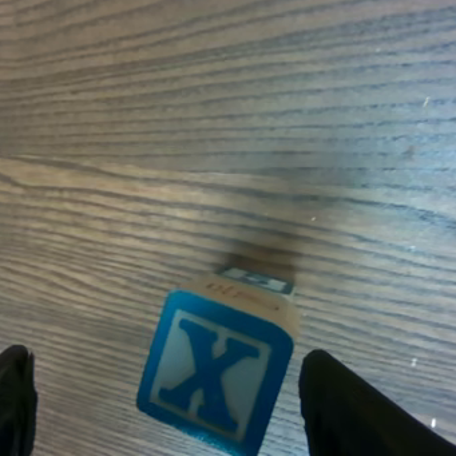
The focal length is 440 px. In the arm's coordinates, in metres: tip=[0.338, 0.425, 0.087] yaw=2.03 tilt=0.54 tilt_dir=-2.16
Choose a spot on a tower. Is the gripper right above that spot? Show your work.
Tower: pixel (214, 373)
Going straight down, the gripper lands at: (176, 372)
Gap right in the image: about 0.008 m
Gap up in the image: about 0.001 m
Image right, in the arm's axes = (cos(yaw), sin(yaw)) = (cos(2.03), sin(2.03)) = (-0.443, 0.896)
Image up, in the arm's axes = (-sin(yaw), cos(yaw)) = (-0.896, -0.443)
Move = gap right * image right + gap up * image up = 0.008 * (-0.443, 0.896) + 0.001 * (-0.896, -0.443) = (-0.004, 0.007) m
Target = tip + move = (0.338, 0.425) + (-0.004, 0.007) = (0.334, 0.432) m
Distance to move = sqrt((-0.004)^2 + 0.007^2) = 0.008 m
Lined up (within 0.02 m)? 0.008 < 0.02, so yes
